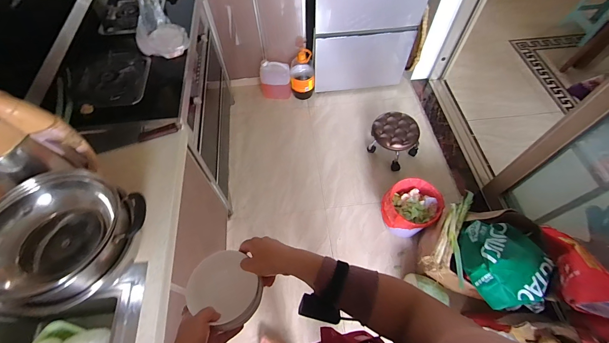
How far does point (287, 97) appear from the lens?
1895mm

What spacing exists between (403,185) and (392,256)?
36.9 centimetres

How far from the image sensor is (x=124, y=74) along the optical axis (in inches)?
39.04

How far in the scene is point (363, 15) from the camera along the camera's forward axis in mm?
2168

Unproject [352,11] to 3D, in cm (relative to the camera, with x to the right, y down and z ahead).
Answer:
(37.6, -125.6, 222.1)

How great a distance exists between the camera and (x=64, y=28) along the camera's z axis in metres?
1.109

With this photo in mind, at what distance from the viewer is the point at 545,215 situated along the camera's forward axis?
130.7 cm

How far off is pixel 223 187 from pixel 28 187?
2.874ft

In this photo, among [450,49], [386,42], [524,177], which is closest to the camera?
[524,177]

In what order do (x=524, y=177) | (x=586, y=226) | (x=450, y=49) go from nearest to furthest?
(x=586, y=226)
(x=524, y=177)
(x=450, y=49)

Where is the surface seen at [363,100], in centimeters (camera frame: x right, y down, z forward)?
(41.0, -49.2, 194.8)

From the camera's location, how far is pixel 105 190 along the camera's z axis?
608 millimetres

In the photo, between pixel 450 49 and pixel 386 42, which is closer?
pixel 450 49

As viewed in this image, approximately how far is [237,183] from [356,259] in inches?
30.78

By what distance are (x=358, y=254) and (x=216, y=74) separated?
1269mm

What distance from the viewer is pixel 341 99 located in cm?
196.5

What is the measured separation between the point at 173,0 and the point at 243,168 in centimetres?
98.8

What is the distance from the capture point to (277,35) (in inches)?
68.41

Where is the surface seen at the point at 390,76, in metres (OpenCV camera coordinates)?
(0.596, -0.658, 1.960)

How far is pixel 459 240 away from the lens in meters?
1.154

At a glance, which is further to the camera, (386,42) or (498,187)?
(386,42)

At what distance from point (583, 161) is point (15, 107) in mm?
1709

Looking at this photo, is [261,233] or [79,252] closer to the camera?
[79,252]
